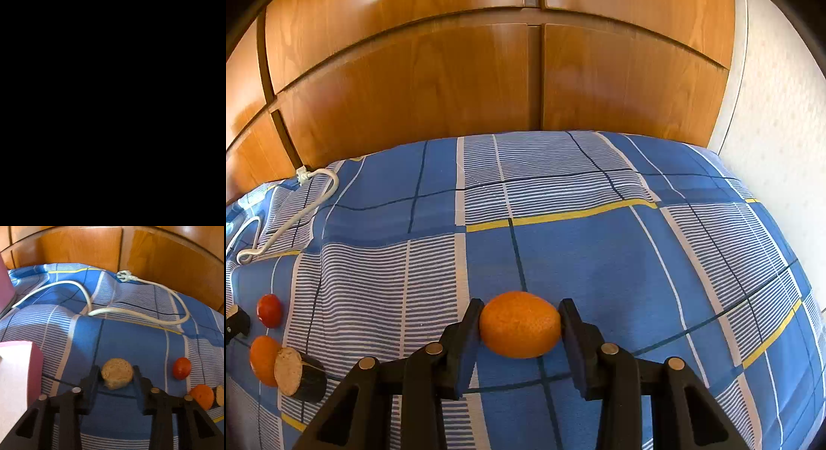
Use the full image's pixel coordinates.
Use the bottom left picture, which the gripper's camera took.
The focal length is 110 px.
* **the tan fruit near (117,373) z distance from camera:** 10.4 cm
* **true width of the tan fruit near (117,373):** 3.2 cm
